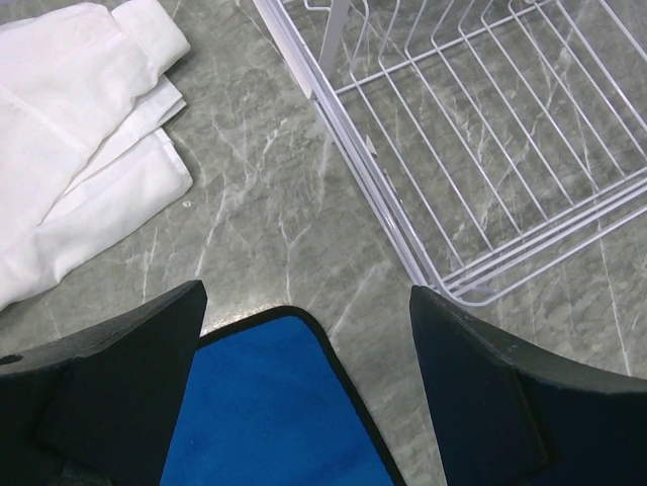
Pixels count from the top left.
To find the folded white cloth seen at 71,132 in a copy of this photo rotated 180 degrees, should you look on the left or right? Right
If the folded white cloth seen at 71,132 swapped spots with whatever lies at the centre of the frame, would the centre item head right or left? Left
